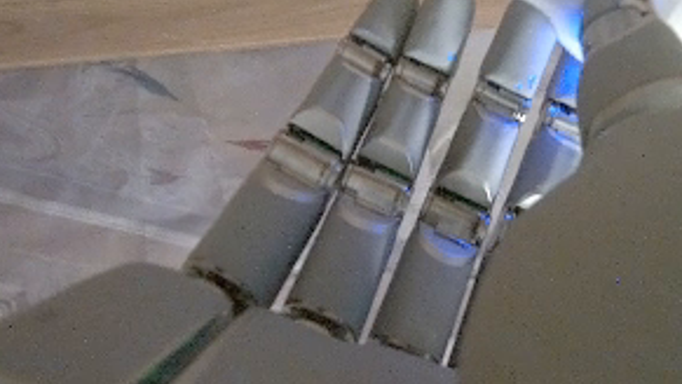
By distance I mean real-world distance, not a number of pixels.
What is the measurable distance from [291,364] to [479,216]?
0.059 metres

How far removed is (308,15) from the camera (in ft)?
1.400

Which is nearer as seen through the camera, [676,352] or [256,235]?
[676,352]

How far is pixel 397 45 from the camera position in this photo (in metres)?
0.124

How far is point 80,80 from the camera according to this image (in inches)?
20.13

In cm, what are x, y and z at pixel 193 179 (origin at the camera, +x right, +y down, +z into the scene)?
(-12.5, -0.9, 49.1)

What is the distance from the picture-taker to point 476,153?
0.379ft

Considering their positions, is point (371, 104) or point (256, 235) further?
point (371, 104)

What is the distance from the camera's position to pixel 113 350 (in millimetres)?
67

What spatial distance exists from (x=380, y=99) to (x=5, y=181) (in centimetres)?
49.2

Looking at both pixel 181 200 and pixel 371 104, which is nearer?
pixel 371 104

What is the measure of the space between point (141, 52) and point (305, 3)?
0.539ft

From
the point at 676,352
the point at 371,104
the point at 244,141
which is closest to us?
the point at 676,352

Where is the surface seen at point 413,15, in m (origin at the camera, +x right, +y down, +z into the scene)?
(0.019, -0.041, 0.132)

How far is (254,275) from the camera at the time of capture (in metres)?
0.093

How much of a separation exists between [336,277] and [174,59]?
443 millimetres

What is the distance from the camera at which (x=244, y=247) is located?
9.6 centimetres

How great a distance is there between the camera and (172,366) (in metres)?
0.068

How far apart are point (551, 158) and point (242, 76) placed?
1.340 feet

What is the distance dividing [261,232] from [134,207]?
16.92 inches

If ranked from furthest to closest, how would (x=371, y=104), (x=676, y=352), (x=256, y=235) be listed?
(x=371, y=104) > (x=256, y=235) > (x=676, y=352)

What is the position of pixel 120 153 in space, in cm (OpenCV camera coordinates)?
(-18.7, -2.9, 50.2)

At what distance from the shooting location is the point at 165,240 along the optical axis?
0.490 m
